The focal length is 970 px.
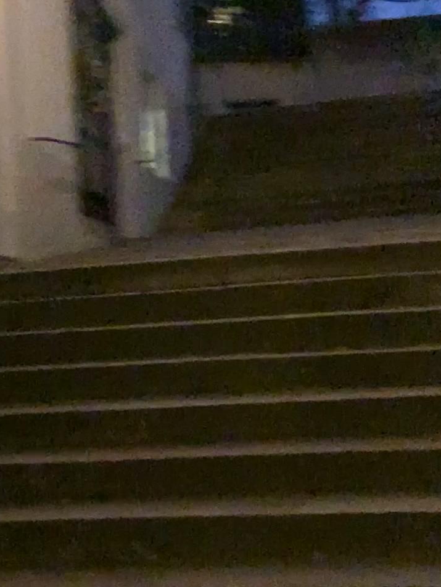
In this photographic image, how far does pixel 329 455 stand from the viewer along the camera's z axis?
365 centimetres

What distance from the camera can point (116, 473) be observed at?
12.2 ft

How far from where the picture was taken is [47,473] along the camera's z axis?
378 cm

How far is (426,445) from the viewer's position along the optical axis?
11.9 ft

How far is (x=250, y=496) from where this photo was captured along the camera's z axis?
350 centimetres

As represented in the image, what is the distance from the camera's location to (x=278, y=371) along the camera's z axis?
4300 mm

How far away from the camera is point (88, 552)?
3409 millimetres

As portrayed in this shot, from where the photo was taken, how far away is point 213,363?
14.6 feet
